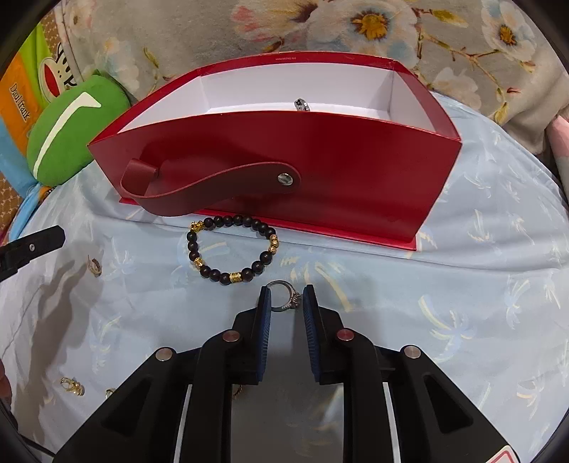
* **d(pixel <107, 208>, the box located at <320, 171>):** 0.267m
